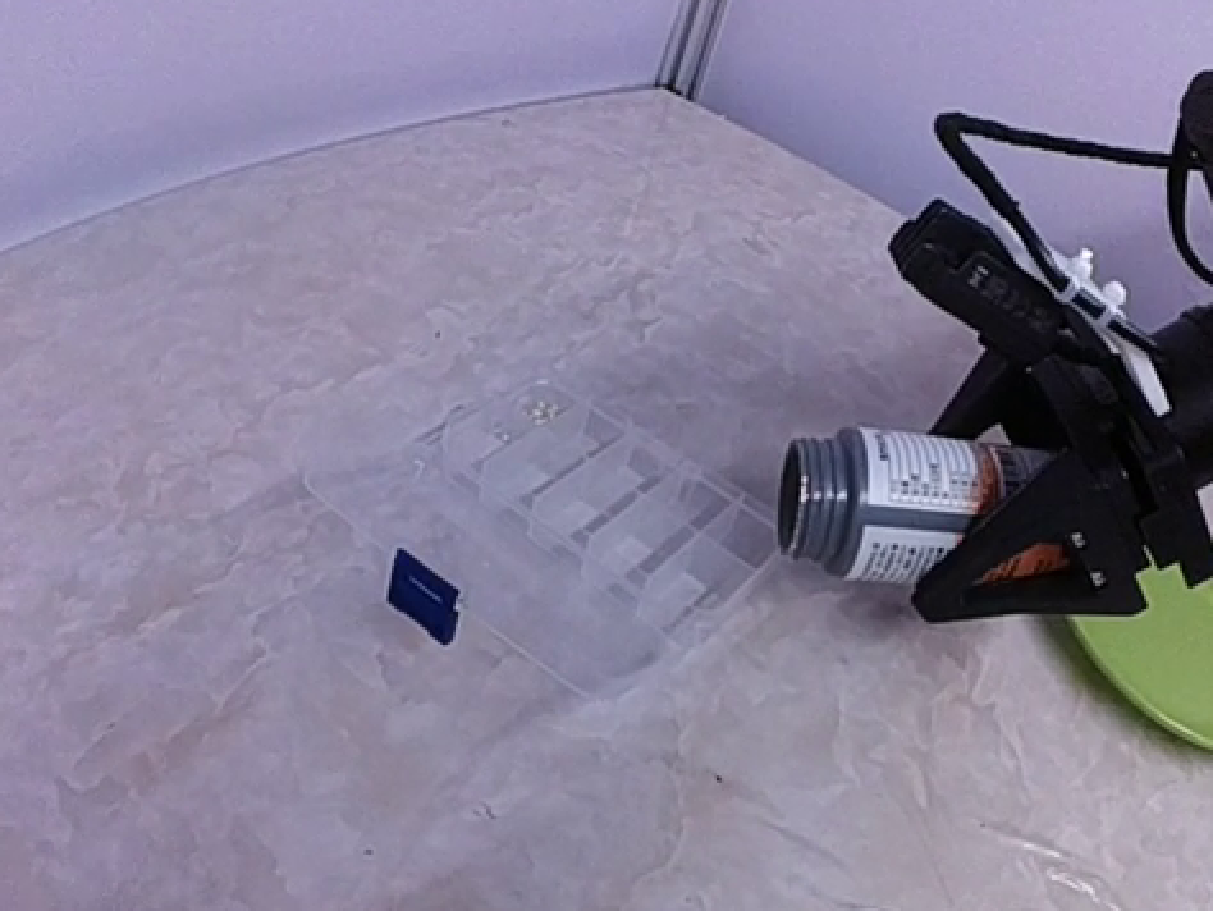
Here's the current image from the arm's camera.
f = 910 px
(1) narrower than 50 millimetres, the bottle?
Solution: nope
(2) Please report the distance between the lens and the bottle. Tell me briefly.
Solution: 287 millimetres.
